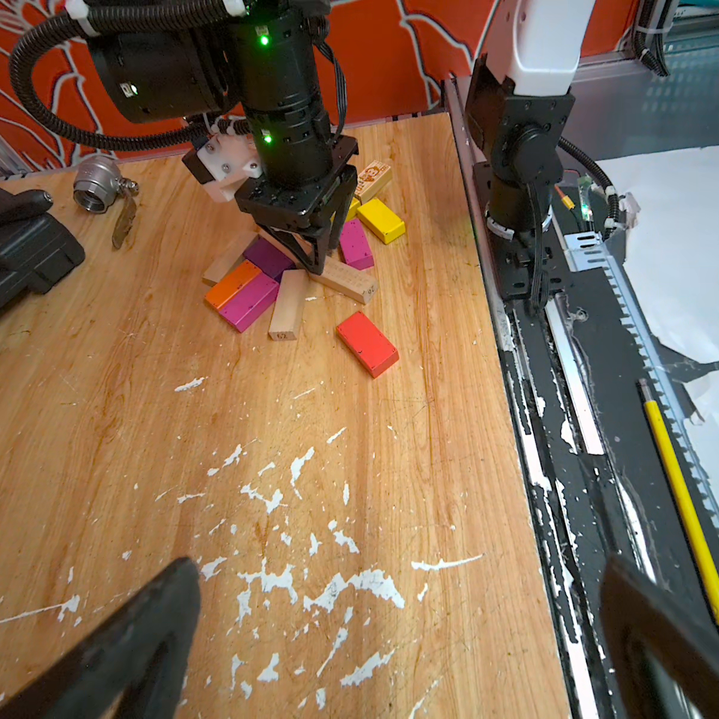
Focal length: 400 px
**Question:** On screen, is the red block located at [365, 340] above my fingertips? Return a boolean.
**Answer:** True.

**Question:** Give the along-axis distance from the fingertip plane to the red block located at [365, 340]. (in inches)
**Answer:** The red block located at [365, 340] is 10.8 in ahead.

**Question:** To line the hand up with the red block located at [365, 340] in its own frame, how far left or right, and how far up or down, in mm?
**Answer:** To line the gripper up with the red block located at [365, 340] in its own frame, it should move 31 mm left and 77 mm down.

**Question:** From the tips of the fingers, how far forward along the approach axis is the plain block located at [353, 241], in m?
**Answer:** Looks like 0.383 m.

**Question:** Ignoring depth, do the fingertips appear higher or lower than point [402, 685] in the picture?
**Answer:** The fingertips are higher in the picture.

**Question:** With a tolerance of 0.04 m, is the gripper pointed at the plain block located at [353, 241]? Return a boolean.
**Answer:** False

